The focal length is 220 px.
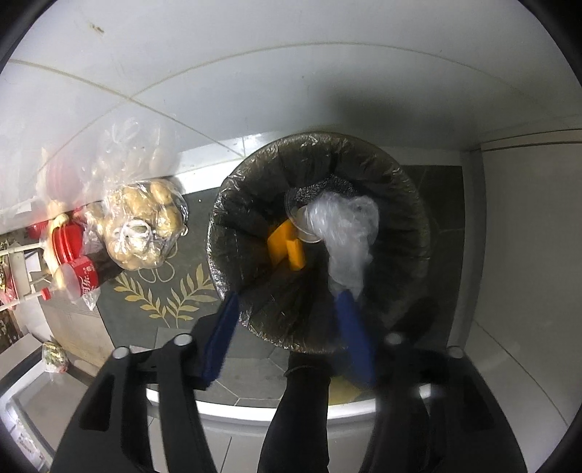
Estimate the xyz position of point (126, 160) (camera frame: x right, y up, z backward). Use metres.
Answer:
(-0.262, 0.134, -0.277)

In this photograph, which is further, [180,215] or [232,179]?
[180,215]

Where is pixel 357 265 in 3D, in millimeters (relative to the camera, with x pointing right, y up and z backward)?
(86, -27, -264)

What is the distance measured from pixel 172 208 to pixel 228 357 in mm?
478

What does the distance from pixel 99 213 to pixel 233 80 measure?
0.673 metres

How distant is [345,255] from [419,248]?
0.311ft

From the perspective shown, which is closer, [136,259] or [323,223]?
[323,223]

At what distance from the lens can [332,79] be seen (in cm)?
16.3

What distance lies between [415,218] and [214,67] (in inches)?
10.03

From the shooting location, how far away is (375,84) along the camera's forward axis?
171 millimetres

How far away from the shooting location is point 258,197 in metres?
0.260

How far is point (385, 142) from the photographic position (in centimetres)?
42.7

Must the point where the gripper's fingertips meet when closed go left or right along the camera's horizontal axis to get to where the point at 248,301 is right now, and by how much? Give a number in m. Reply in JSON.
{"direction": "left", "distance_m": 0.048}

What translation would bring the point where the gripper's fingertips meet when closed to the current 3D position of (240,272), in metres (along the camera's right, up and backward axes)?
(-0.059, -0.002, -0.143)

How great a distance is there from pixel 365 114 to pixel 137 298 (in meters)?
0.798

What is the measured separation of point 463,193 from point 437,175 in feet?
0.350

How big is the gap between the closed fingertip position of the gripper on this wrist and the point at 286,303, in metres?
0.174

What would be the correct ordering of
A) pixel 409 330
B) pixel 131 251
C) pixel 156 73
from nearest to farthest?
pixel 156 73 < pixel 131 251 < pixel 409 330

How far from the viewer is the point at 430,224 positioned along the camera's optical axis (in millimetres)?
494

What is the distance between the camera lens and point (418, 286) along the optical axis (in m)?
0.241

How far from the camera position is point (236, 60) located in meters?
0.117

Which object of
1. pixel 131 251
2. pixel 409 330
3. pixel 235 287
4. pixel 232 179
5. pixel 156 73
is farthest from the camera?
pixel 409 330

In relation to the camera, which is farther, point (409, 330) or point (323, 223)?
point (409, 330)

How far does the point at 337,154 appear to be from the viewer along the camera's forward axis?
22.4cm

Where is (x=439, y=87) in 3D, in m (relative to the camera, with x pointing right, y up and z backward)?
(0.160, 0.163, -0.149)

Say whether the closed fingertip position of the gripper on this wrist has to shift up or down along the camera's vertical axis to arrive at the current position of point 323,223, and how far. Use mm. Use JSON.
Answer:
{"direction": "up", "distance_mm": 58}

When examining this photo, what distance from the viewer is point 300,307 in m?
0.303
